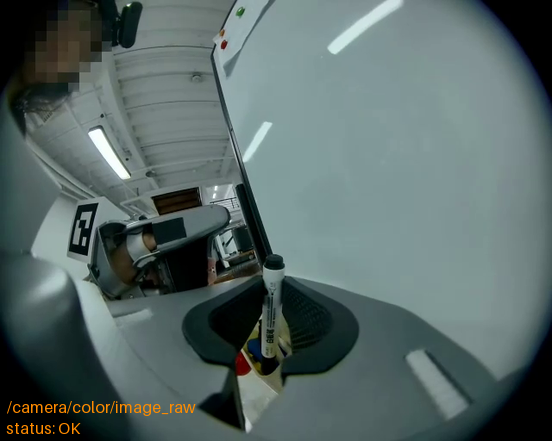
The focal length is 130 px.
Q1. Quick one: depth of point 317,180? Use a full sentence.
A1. Along the camera's viewing axis, point 317,180 is 11 cm out.

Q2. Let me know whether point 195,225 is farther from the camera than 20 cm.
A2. No.

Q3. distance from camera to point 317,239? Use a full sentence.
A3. From the lens, point 317,239 is about 12 cm away.

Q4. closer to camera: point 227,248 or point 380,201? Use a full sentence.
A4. In the comparison between point 227,248 and point 380,201, the closer to the camera is point 380,201.

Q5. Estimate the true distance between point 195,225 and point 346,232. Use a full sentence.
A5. The distance separating point 195,225 and point 346,232 is roughly 14 cm.

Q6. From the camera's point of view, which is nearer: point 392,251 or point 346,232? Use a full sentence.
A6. Comparing how far point 392,251 and point 346,232 are from the camera, the nearer is point 392,251.

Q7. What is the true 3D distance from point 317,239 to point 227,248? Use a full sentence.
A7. Going straight from point 317,239 to point 227,248 covers 327 cm.

